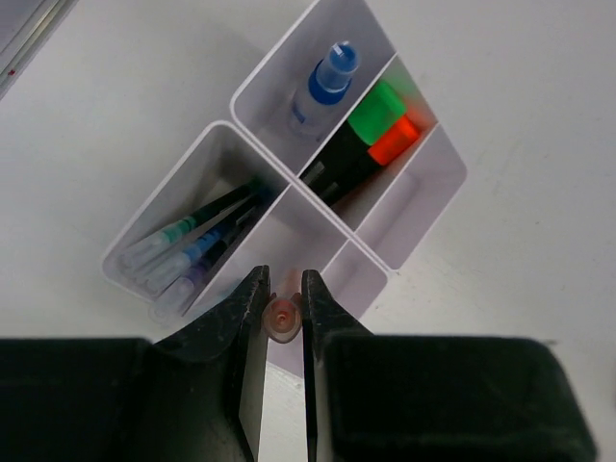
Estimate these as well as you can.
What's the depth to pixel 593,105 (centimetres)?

Roughly 36.1 centimetres.

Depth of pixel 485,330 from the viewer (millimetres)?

Roughly 354 millimetres.

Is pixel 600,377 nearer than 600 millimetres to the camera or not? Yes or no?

Yes.

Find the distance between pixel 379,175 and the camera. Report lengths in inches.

Roughly 10.6 inches.

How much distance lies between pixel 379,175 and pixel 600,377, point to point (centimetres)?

Roughly 32.3 centimetres.

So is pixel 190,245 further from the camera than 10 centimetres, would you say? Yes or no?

Yes.

